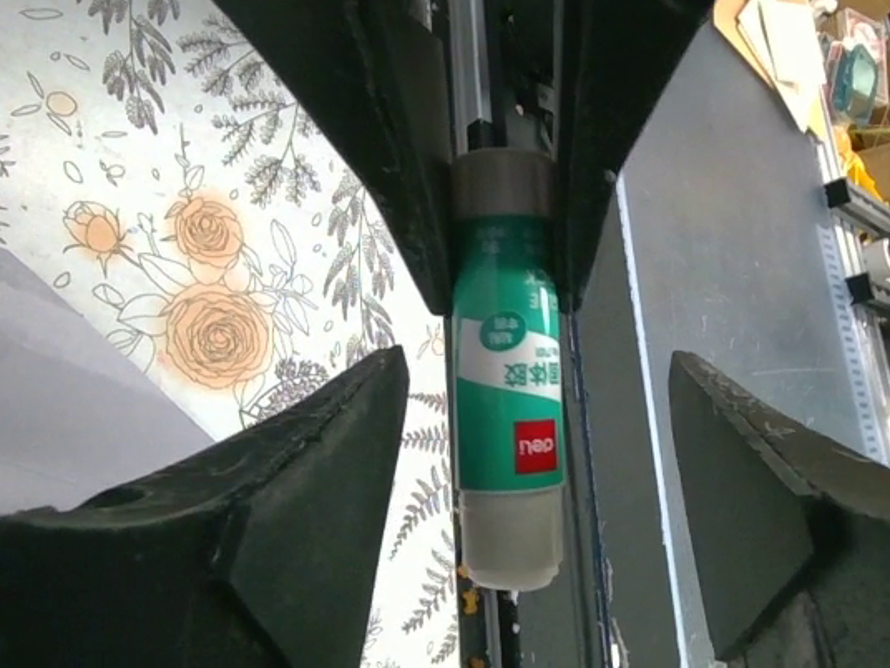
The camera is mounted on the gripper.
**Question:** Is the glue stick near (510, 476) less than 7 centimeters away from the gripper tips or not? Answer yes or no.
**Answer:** Yes.

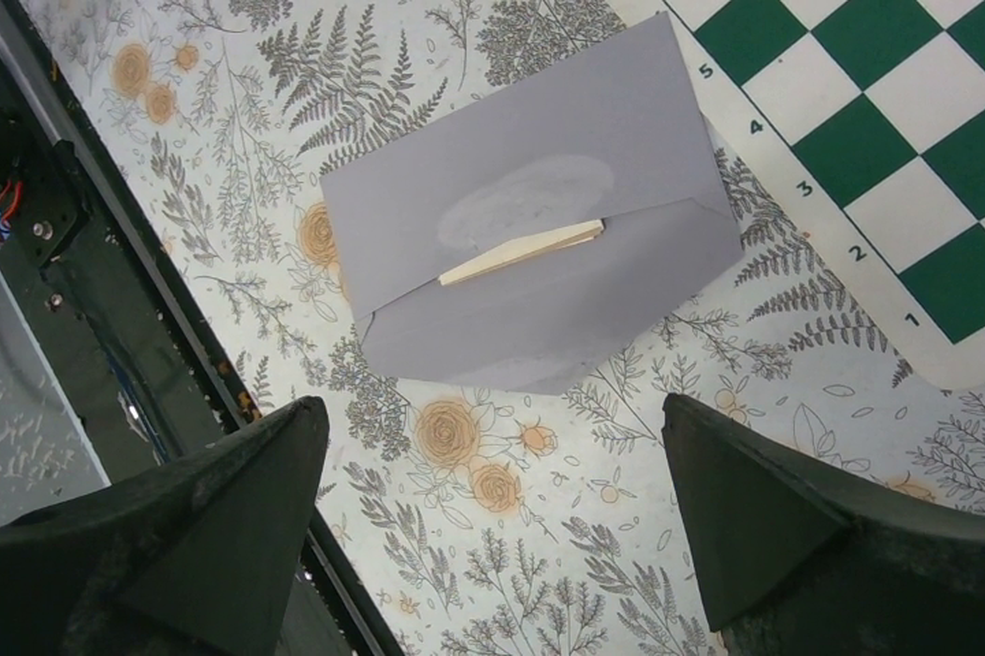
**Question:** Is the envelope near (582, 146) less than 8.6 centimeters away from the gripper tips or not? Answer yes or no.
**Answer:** No.

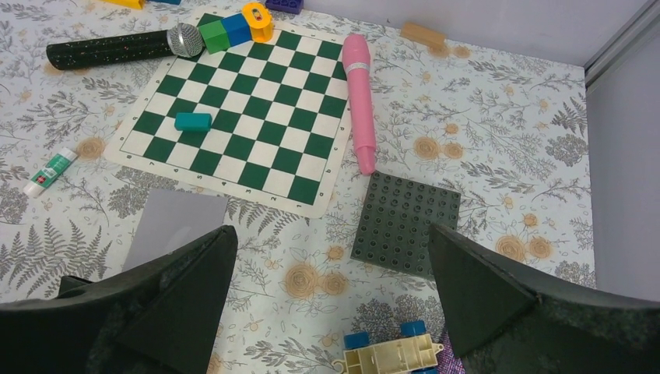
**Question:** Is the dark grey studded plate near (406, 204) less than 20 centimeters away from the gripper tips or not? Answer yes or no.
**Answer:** No.

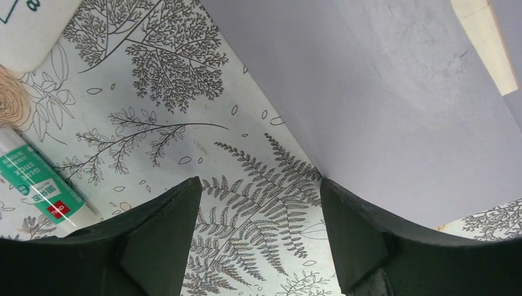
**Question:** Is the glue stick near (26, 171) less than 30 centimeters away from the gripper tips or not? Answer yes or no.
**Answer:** Yes.

